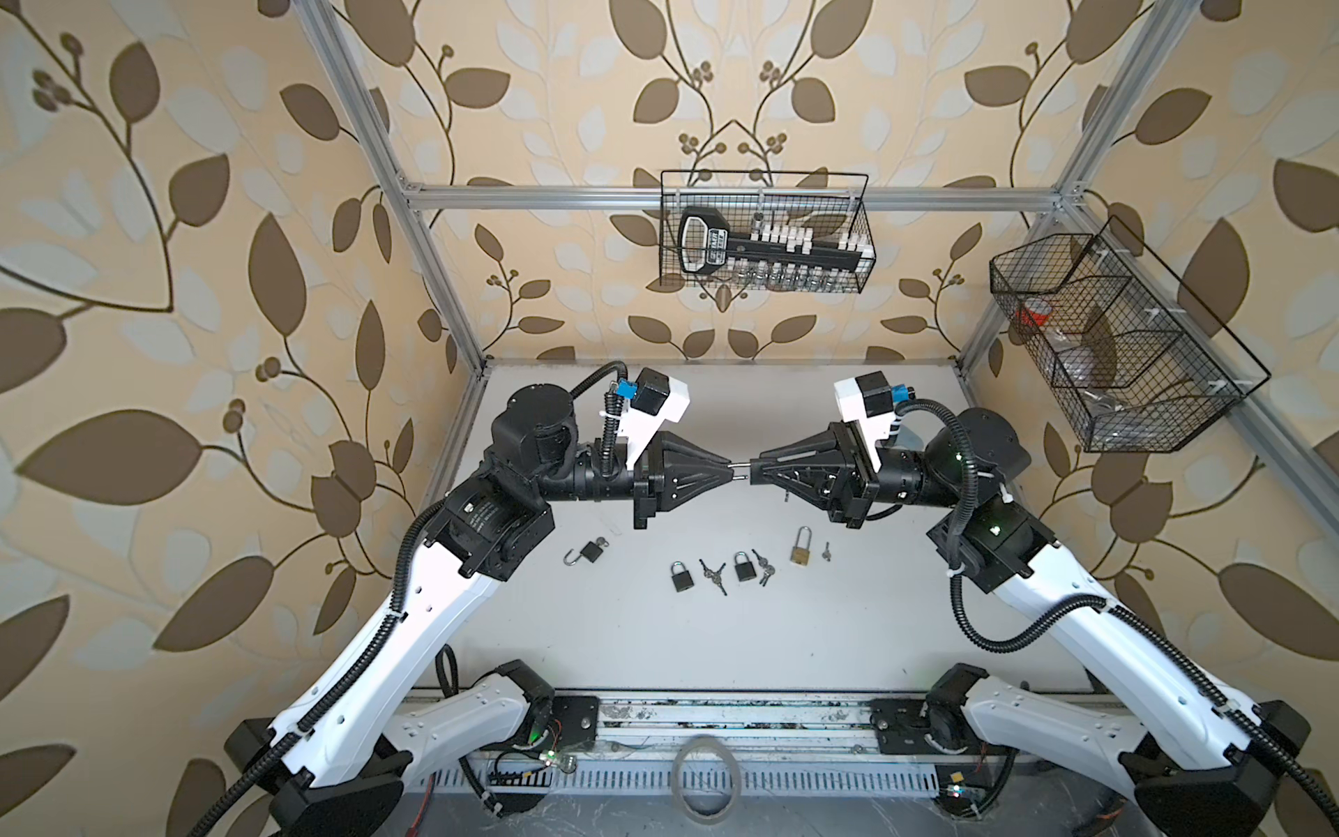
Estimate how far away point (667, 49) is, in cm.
77.7
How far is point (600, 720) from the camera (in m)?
0.763
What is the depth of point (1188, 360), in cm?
67.4
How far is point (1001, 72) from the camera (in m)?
0.799
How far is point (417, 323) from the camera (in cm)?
103.7
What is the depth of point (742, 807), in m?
0.689
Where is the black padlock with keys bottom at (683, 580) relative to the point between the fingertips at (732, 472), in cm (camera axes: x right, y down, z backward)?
-5.6, 22.9, -36.7
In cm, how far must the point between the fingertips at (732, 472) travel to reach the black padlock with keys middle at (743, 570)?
44.0
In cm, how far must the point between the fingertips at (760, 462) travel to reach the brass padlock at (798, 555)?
46.2
